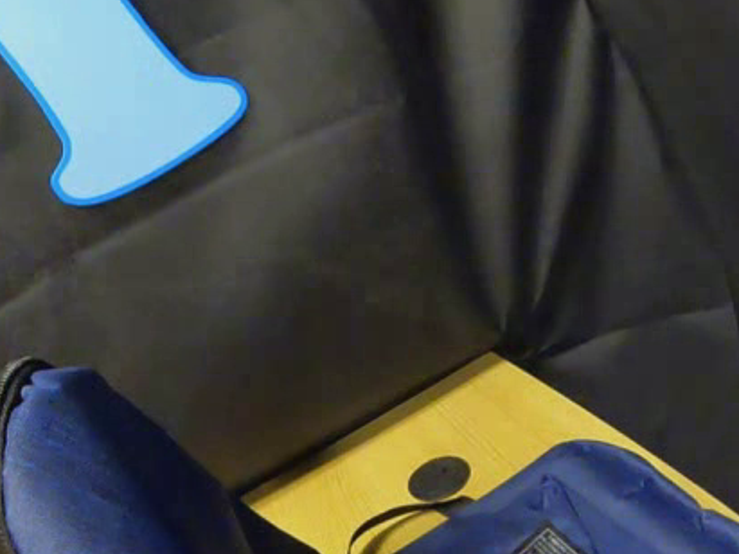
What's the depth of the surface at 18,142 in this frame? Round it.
Somewhere near 37 cm.
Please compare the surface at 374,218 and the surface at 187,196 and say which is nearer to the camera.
It looks like the surface at 187,196 is nearer.
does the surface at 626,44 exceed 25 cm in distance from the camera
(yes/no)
Yes
